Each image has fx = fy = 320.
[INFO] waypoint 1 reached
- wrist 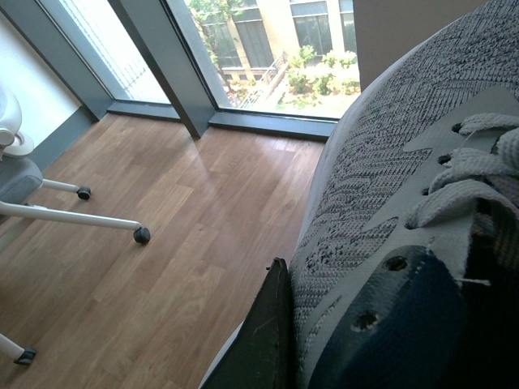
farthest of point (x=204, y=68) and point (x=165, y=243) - point (x=204, y=68)
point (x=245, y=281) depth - 932 mm
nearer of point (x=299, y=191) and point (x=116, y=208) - point (x=299, y=191)
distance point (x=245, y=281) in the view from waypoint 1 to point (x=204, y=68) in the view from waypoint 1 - 928 mm
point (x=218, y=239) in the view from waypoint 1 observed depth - 1064 mm
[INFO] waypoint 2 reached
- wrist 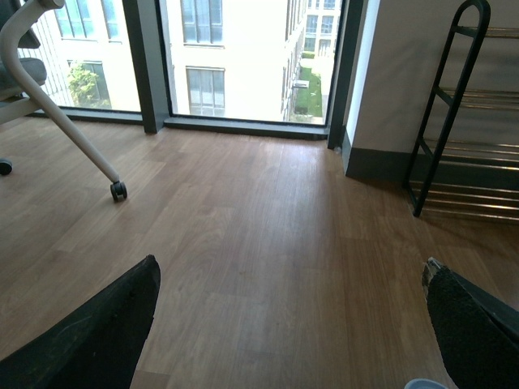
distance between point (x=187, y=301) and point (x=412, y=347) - 452 mm
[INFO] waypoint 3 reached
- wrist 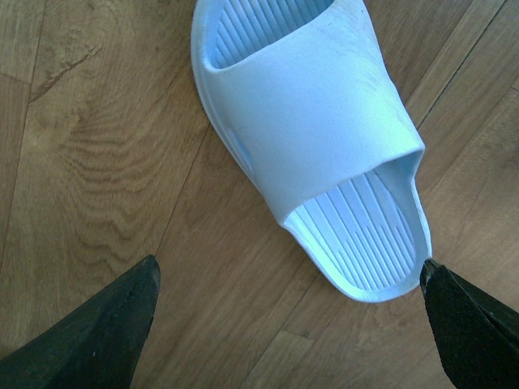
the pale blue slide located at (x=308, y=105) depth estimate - 147 mm
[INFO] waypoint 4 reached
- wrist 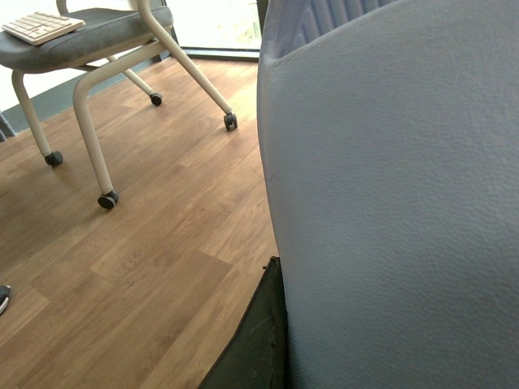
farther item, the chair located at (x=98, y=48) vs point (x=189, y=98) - point (x=189, y=98)
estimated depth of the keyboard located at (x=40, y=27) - 798 mm
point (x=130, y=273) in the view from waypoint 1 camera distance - 1093 mm
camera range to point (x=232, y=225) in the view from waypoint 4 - 839 mm
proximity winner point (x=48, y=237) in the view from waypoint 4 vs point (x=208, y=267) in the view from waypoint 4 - point (x=208, y=267) in the view from waypoint 4
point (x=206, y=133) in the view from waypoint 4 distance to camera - 1231 mm
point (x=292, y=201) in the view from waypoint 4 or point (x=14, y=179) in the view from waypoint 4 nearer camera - point (x=292, y=201) in the view from waypoint 4
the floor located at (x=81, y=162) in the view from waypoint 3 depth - 214 mm
